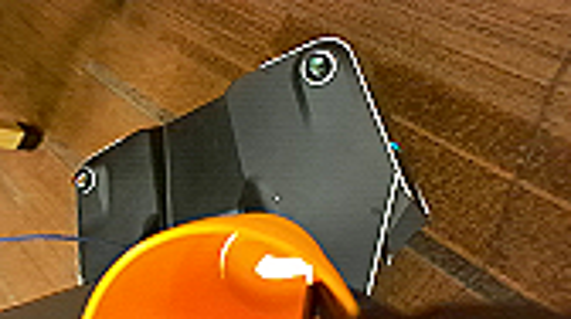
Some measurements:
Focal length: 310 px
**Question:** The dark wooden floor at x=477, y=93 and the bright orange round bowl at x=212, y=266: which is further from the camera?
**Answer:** the dark wooden floor

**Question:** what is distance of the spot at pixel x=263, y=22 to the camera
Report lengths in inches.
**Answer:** 32.8 inches

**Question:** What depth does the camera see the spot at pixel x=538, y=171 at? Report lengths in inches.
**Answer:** 23.4 inches

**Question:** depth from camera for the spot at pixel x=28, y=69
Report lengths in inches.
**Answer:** 46.7 inches

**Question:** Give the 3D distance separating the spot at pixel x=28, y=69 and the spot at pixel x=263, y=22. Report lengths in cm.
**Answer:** 99.9 centimeters

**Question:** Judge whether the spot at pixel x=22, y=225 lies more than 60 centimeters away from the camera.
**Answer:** yes

